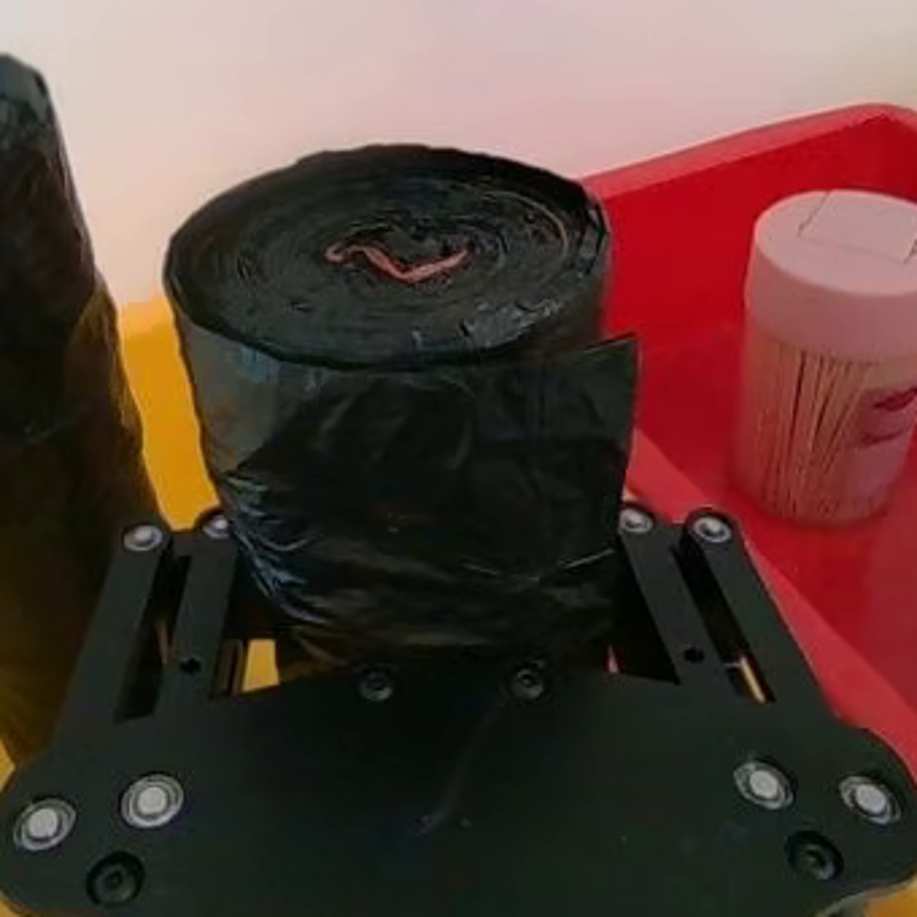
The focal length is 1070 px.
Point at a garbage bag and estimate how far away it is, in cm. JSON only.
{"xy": [413, 395], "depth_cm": 11.1}
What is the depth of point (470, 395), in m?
0.11
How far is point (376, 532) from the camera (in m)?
0.12
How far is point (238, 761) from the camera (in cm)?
11.1
